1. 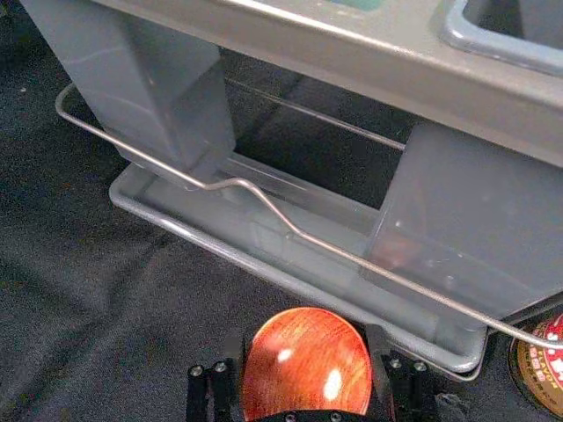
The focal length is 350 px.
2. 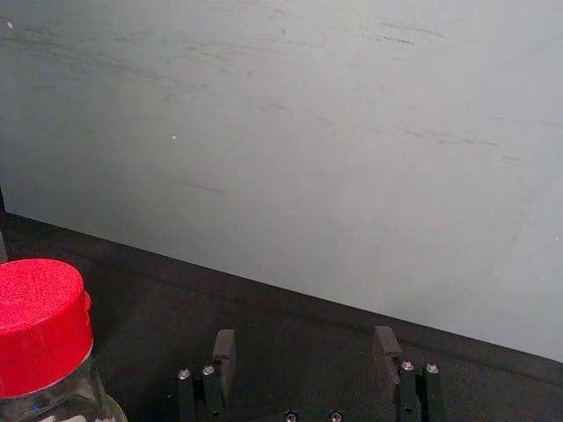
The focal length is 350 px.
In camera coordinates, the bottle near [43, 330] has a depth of 8 cm.
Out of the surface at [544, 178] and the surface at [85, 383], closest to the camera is the surface at [85, 383].
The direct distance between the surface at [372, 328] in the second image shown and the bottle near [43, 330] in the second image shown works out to 31 cm.
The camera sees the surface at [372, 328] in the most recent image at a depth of 34 cm.
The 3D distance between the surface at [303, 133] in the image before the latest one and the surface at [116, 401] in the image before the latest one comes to 21 cm.
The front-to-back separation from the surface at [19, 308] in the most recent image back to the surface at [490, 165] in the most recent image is 47 cm.
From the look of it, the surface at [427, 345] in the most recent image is 33 cm from the camera.
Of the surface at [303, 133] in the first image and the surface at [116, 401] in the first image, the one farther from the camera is the surface at [303, 133] in the first image.
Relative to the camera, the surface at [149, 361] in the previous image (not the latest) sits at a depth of 19 cm.
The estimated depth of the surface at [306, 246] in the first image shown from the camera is 21 cm.
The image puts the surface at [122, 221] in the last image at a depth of 75 cm.
